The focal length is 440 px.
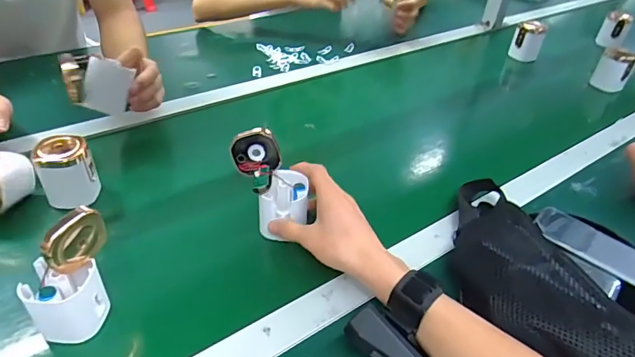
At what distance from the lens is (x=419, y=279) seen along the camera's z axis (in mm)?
396

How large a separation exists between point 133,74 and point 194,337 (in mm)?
345

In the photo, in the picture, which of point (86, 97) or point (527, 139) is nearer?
point (86, 97)

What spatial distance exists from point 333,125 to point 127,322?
23.71 inches

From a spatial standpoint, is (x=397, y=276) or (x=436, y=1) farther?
(x=436, y=1)

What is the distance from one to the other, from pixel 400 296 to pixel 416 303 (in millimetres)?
16

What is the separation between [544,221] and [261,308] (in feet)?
1.108

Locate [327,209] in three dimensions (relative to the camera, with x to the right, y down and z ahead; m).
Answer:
(0.010, 0.032, 0.452)

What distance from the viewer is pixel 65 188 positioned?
1.673 feet

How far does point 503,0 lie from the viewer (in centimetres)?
104.8

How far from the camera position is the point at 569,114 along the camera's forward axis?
3.167 feet

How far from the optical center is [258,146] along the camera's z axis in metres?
0.490

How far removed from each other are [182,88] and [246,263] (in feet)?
1.286

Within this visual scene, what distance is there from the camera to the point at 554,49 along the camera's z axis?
1.050 meters

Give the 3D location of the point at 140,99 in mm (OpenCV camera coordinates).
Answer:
(-236, -106, 588)

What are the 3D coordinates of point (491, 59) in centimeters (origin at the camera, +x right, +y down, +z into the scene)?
(44.2, -30.4, 112.0)

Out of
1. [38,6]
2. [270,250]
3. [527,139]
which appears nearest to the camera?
[270,250]

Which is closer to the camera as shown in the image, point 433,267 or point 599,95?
point 433,267

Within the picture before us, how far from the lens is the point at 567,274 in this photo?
16.08 inches

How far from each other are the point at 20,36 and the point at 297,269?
0.692 meters

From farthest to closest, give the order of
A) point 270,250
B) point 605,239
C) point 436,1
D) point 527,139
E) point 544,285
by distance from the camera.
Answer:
point 436,1 > point 527,139 > point 270,250 > point 605,239 > point 544,285

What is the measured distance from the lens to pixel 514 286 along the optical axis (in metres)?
0.397

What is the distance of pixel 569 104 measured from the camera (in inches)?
37.75
